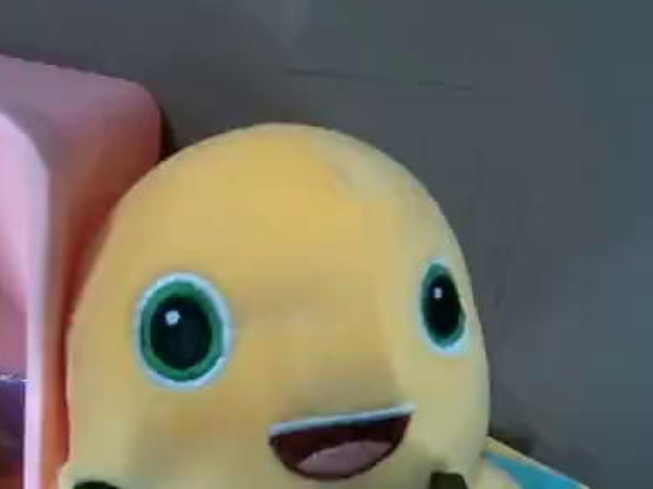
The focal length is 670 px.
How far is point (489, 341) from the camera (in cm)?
24.0
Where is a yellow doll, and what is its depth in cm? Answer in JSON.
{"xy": [279, 371], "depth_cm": 13.1}
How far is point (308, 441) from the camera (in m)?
0.132
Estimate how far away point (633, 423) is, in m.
0.247
